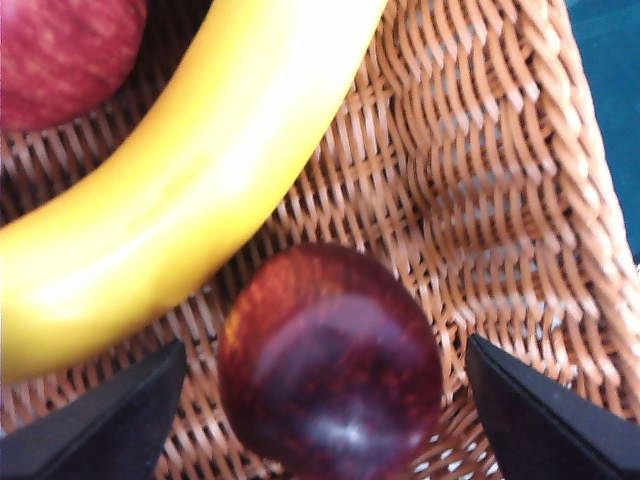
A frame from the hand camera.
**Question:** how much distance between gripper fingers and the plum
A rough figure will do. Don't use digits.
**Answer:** two centimetres

